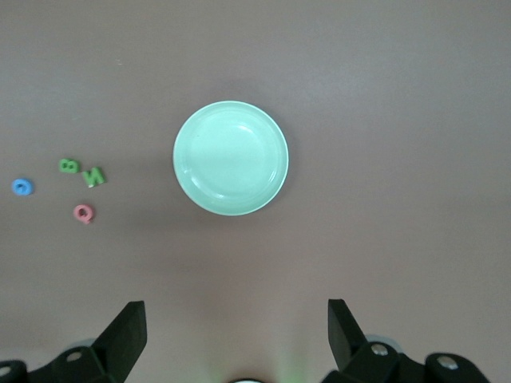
Depth of the green plate from the viewer?
Options: 266.4 centimeters | 25.3 centimeters | 55.5 centimeters | 121.6 centimeters
55.5 centimeters
What does the green plate measure across?
Options: 19.8 centimeters | 9.9 centimeters
19.8 centimeters
